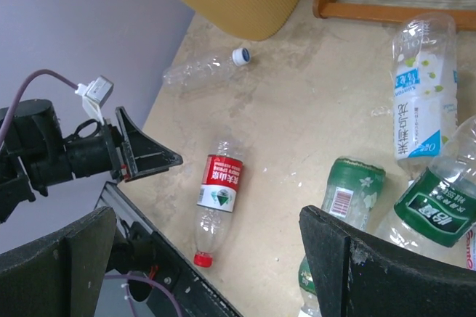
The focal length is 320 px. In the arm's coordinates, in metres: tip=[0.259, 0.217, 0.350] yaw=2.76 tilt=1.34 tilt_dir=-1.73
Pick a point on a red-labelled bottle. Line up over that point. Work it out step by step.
Red-labelled bottle: pixel (224, 161)
Where the gripper would land: (393, 261)
Offset right in the image: about -0.212 m
Offset up in the image: about 0.174 m
Image right, in the arm's axes = (cos(yaw), sin(yaw)) = (cos(2.76), sin(2.76)) = (-0.928, 0.372)
Image up, in the arm's axes = (-sin(yaw), cos(yaw)) = (-0.372, -0.928)
Move = offset right * image right + offset up * image up = -0.212 * (-0.928, 0.372) + 0.174 * (-0.372, -0.928) = (0.132, -0.240) m
Goal = tip + move = (0.259, 0.217) + (0.132, -0.240) = (0.391, -0.023) m
Distance to move = sqrt(0.132^2 + (-0.240)^2) = 0.274 m
Lined up before moving (within 0.02 m)? 0.274 >= 0.02, so no
